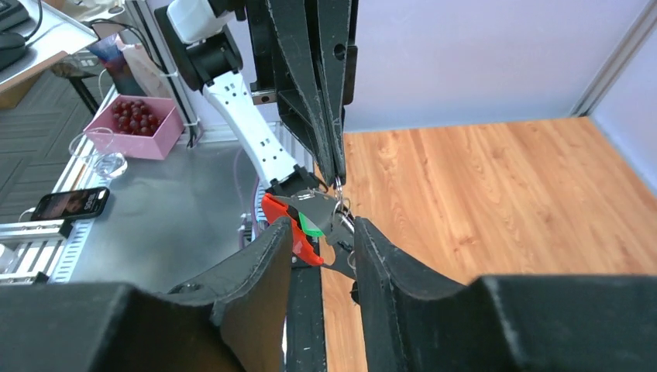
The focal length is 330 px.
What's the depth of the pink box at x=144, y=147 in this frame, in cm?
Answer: 75.9
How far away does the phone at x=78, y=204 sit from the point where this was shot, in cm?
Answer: 70.3
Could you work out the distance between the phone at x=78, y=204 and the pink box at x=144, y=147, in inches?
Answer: 7.1
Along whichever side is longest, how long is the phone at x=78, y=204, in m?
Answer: 0.150
